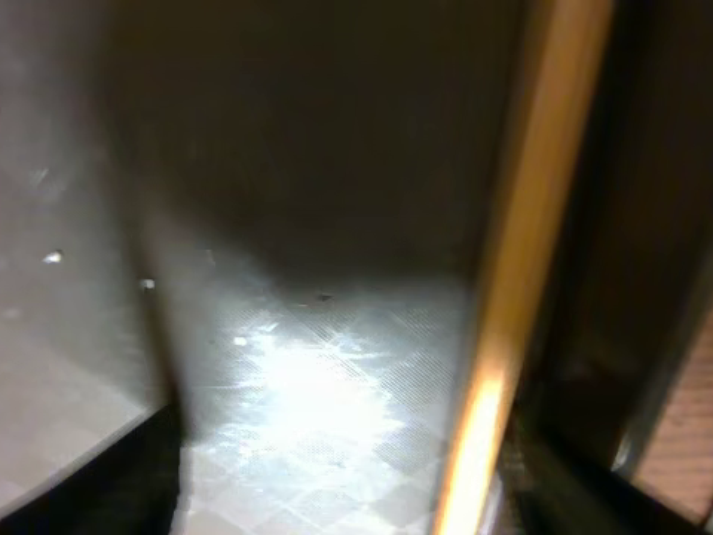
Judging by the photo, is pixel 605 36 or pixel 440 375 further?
pixel 440 375

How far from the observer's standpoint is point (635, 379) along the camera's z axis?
0.302ft

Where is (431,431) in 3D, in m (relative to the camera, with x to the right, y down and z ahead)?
(0.015, 0.034, 0.100)

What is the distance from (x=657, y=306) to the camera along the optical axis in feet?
0.28

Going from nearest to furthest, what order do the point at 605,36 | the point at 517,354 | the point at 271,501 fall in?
the point at 605,36 < the point at 517,354 < the point at 271,501

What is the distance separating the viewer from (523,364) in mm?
89

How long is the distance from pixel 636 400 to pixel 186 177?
0.09 meters

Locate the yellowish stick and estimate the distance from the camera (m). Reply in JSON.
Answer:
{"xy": [529, 223], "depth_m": 0.076}

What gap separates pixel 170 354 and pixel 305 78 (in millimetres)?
55

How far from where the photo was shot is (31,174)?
0.07 meters

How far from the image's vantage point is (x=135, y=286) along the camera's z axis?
0.270 ft

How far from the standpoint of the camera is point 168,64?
0.07 m

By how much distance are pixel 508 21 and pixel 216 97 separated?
0.04 m

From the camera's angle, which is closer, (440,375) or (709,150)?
(709,150)

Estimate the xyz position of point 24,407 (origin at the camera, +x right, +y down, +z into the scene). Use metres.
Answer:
(-0.068, 0.029, 0.094)

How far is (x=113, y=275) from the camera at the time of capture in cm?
8.1

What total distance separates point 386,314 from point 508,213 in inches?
1.06

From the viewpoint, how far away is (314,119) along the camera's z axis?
2.80 inches
